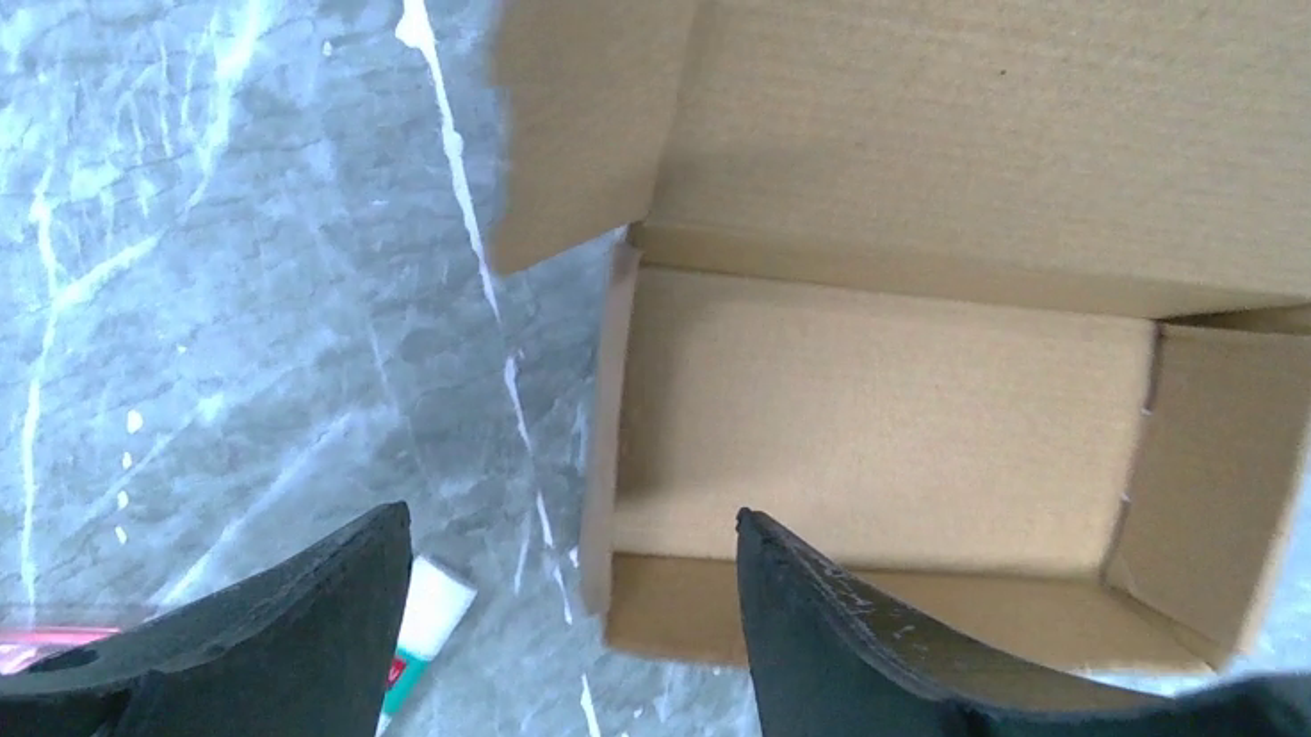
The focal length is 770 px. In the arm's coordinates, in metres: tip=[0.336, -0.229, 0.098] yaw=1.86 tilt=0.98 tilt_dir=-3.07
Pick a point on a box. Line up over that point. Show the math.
Box: at (985, 257)
Going straight down, the gripper lands at: (496, 505)
Error right in the picture ≈ 0.094 m
Error up in the picture ≈ 0.060 m
Picture right, in the arm's axes = (cos(yaw), sin(yaw)) = (cos(1.86), sin(1.86)) = (-0.285, 0.958)
Picture up, in the arm's axes = (-sin(yaw), cos(yaw)) = (-0.958, -0.285)
Move = error right × picture right + error up × picture up = 0.094 × (-0.285, 0.958) + 0.060 × (-0.958, -0.285) = (-0.084, 0.073) m
New position = tip + move = (0.336, -0.229) + (-0.084, 0.073) = (0.252, -0.156) m
Distance to move = √((-0.084)² + 0.073²) = 0.111 m
Lined up to begin with (within 0.02 m)? 0.111 ≥ 0.02, so no
